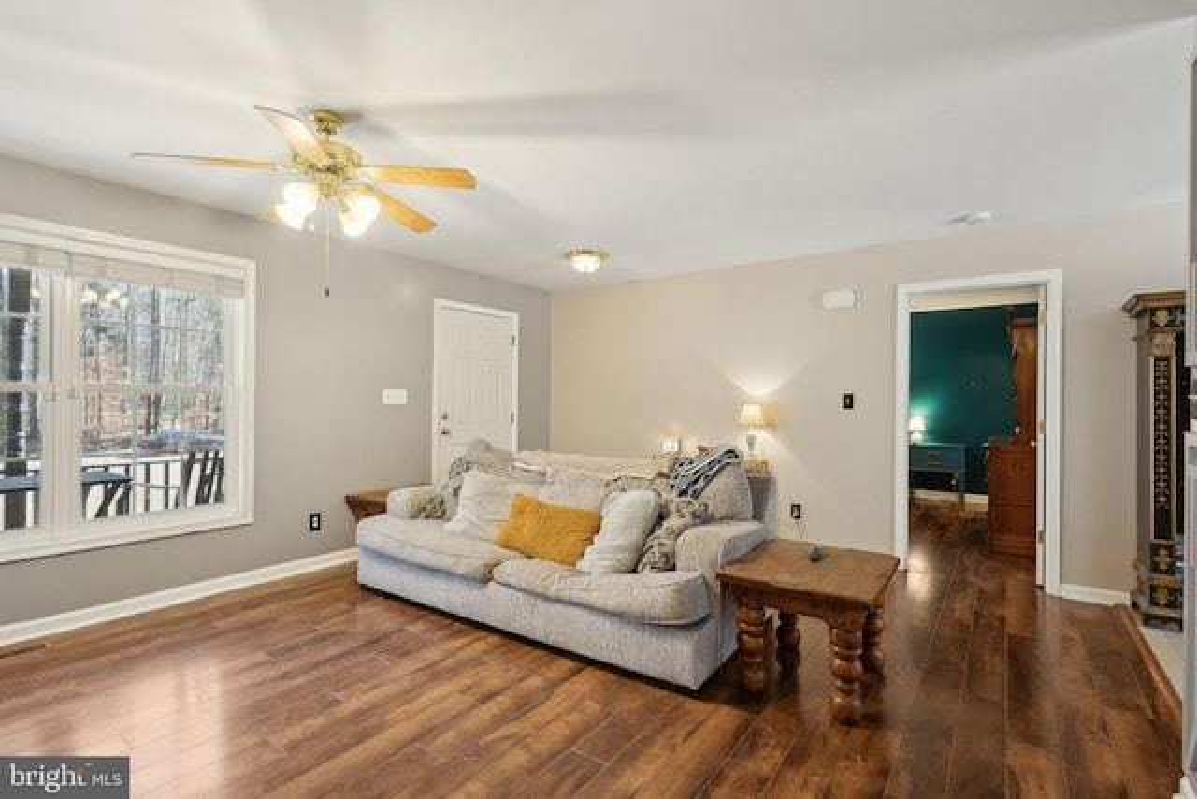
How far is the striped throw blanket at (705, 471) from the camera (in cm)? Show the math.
Edge pixels: (675, 496), (733, 447)
Actual size ≈ 39.2 cm
Size in the image = √((733 − 675)² + (496 − 447)²) = 76 px
Focal length ≈ 560 px
Depth = focal length × actual size / size in the image = 560 × 39.2 / 76 = 288.8 cm
